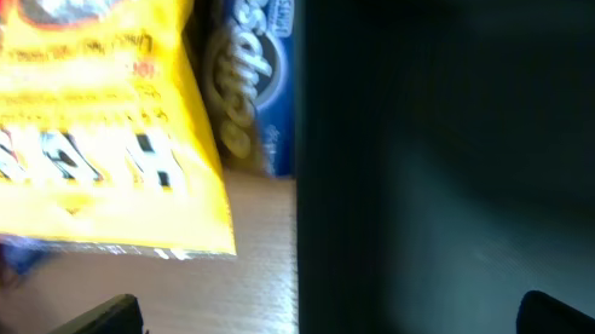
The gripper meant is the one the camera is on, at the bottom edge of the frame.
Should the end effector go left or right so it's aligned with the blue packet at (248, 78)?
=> Left.
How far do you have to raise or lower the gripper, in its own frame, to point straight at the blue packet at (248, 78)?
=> 4.7 centimeters up.
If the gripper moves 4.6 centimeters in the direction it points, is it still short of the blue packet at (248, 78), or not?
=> Yes.
